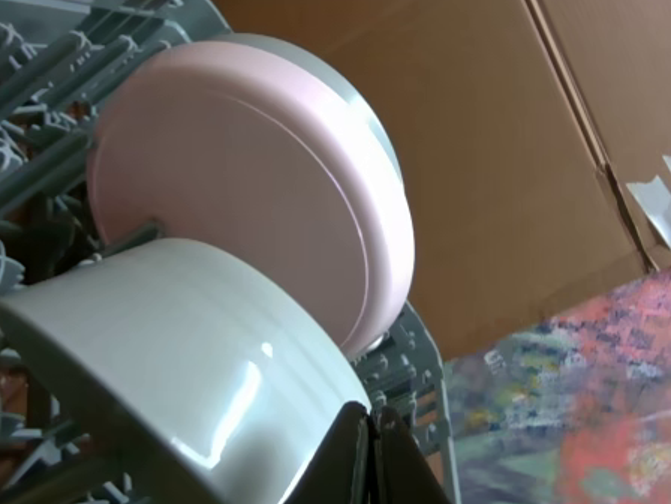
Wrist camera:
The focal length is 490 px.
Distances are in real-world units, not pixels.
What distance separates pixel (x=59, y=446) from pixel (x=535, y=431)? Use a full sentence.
Measured point to point, pixel (x=59, y=446) and pixel (x=535, y=431) are 37.5 in apart.
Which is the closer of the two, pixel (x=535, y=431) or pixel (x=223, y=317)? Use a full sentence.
For pixel (x=535, y=431) versus pixel (x=223, y=317), closer to the camera is pixel (x=223, y=317).
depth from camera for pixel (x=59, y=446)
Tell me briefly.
Pixel (x=59, y=446) has a depth from the camera of 8.8 in.
